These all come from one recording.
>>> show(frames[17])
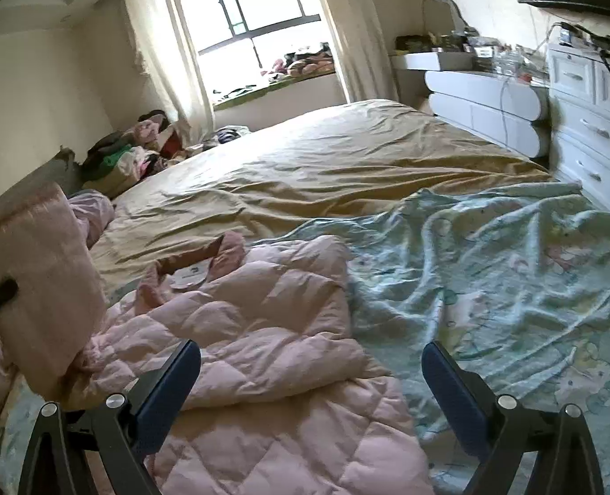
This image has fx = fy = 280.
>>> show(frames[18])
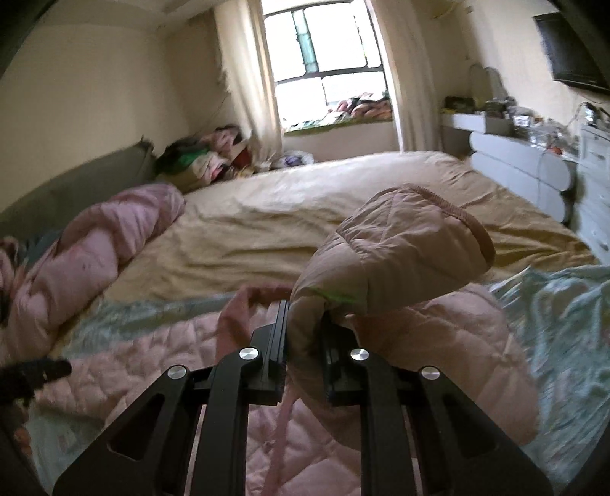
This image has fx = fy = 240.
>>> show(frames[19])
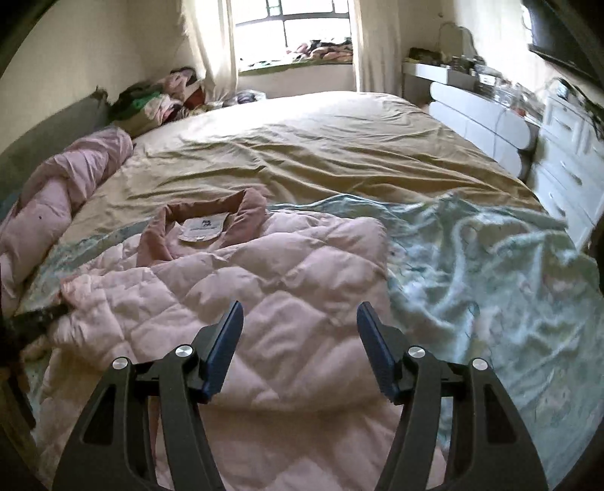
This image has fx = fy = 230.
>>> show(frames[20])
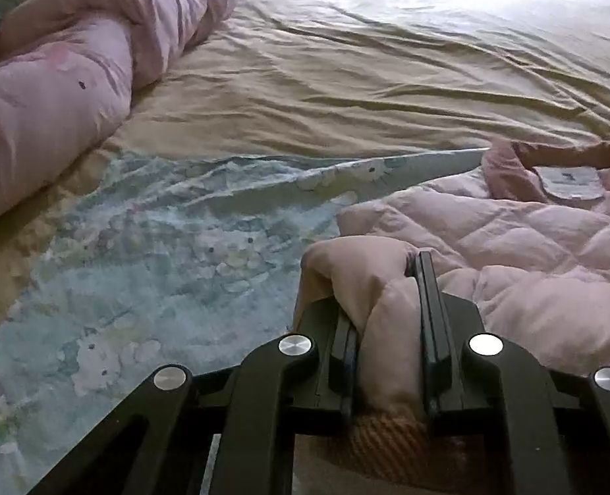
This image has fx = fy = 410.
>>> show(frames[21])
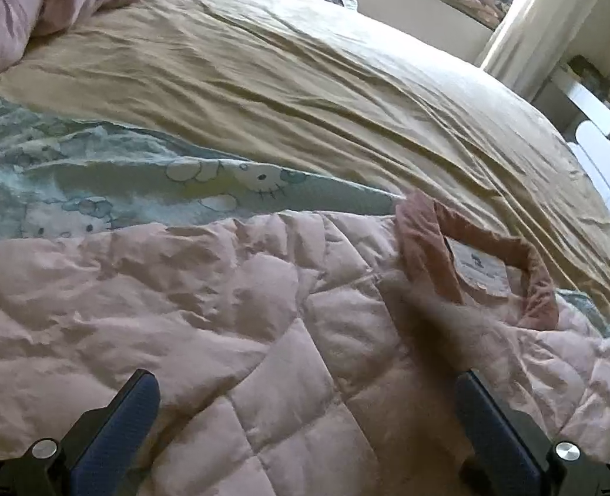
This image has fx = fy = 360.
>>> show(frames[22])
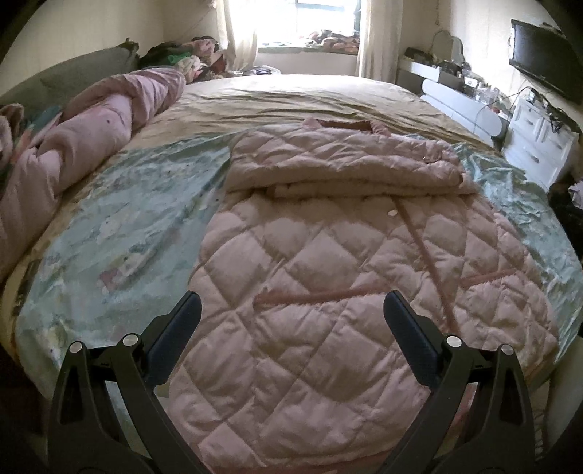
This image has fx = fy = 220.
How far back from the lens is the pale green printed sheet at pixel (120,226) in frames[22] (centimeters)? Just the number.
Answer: 34.1
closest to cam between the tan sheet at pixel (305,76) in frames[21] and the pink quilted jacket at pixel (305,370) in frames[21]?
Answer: pink quilted jacket
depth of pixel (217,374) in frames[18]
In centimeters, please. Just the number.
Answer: 6.1
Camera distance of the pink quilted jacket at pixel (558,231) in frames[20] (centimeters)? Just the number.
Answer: 30.9
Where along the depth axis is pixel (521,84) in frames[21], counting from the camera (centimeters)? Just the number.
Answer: 207.9
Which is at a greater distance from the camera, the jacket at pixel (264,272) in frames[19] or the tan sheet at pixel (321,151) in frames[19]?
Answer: tan sheet
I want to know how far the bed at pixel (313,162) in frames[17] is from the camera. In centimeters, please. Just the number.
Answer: 73.9
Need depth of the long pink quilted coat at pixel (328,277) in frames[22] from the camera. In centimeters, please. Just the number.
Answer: 23.1
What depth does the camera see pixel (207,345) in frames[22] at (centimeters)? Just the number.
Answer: 17.6
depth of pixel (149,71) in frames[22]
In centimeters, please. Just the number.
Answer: 68.6
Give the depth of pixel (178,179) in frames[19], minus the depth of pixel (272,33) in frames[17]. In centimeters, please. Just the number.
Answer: -183.6
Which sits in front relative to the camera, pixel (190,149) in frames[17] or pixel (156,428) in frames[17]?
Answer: pixel (156,428) in frames[17]
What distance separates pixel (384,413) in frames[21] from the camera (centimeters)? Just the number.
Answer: 22.2
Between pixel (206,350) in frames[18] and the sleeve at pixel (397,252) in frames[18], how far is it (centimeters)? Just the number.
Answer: 32.2
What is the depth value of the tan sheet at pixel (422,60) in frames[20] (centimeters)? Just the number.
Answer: 71.3
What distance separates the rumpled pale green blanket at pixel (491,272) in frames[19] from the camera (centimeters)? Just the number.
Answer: 24.1
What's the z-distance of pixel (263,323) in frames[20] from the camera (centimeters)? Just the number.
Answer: 39.9
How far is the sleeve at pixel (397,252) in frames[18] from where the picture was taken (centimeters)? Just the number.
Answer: 9.5
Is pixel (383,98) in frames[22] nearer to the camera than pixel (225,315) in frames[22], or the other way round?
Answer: pixel (225,315) in frames[22]
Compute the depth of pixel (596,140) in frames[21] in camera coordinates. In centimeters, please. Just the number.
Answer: 151.1
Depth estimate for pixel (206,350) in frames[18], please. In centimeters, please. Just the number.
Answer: 31.0
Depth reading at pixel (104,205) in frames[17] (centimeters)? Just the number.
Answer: 102.8
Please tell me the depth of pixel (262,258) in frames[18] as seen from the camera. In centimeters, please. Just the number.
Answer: 56.2
